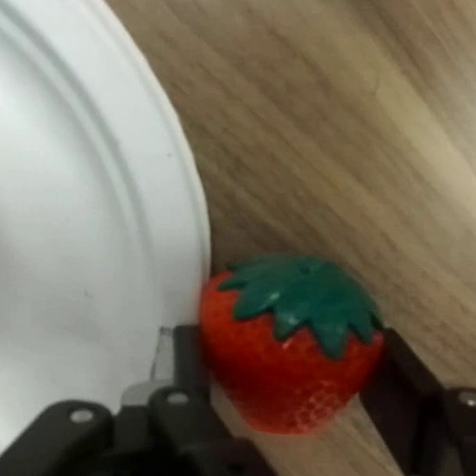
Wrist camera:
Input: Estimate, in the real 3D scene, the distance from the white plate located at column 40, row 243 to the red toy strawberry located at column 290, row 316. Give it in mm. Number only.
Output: 72
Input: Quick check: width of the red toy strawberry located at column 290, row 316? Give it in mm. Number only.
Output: 42
